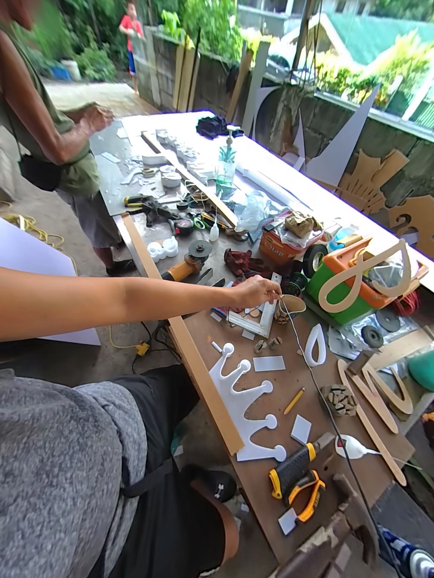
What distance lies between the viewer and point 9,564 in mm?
175

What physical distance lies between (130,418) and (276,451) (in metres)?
0.349

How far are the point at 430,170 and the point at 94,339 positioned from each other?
2.432 m

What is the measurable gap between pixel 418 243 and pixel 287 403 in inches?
67.80

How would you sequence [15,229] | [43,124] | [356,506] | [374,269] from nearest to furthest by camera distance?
[356,506] < [374,269] < [43,124] < [15,229]

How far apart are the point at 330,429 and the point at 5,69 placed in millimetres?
1341

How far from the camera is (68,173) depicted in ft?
2.744

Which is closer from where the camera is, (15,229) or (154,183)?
(154,183)

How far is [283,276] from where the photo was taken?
28.39 inches

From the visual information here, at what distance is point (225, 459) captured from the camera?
3.360ft

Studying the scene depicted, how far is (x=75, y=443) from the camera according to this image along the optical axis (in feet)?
0.882

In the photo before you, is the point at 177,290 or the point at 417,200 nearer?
the point at 177,290

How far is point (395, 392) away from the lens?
568 mm

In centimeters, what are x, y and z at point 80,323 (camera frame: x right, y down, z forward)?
(-19.7, 4.9, 27.5)

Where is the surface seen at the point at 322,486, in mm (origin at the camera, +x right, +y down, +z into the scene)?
(231, 432, 416)

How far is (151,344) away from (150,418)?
851 millimetres

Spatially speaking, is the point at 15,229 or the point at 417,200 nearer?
the point at 15,229

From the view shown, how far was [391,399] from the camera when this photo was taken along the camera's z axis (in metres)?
0.550

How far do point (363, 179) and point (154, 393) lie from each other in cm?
205.4

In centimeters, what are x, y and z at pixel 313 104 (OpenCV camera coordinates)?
(87.4, -167.0, 172.8)

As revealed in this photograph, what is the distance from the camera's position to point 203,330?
61.0 centimetres

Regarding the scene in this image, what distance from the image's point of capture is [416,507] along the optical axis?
0.560 metres

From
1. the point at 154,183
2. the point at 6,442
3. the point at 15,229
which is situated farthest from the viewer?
the point at 15,229
